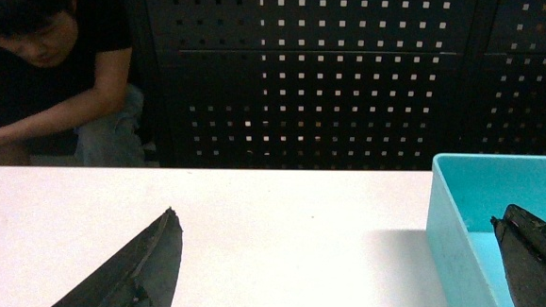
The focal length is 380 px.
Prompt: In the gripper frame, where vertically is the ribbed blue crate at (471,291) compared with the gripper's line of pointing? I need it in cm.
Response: down by 18.0

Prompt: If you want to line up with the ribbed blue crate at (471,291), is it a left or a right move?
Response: right

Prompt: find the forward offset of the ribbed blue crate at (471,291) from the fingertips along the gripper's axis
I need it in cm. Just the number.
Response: 11.6

